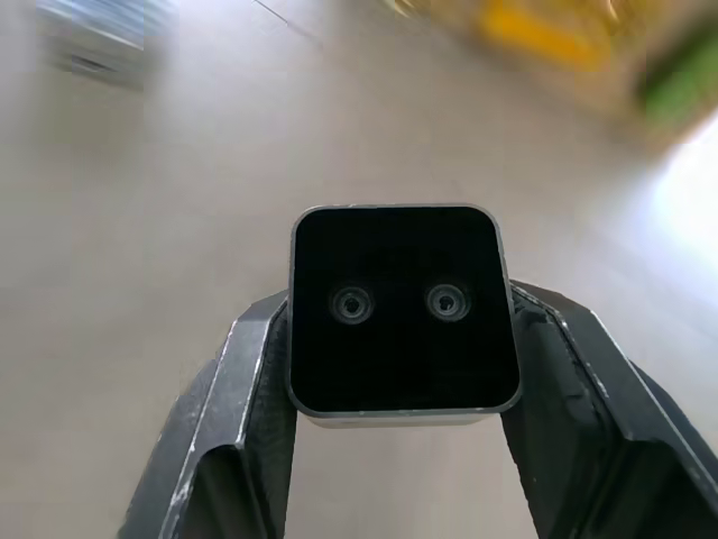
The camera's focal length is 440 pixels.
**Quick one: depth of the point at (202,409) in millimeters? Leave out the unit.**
62

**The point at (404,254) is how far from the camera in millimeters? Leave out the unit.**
86

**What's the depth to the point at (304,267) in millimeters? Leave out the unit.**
85

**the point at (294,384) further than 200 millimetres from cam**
no

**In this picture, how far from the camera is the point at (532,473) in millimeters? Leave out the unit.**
73

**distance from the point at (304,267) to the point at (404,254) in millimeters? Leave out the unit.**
20

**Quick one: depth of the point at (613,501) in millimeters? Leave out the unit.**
59

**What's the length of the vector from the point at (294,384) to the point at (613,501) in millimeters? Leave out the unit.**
50

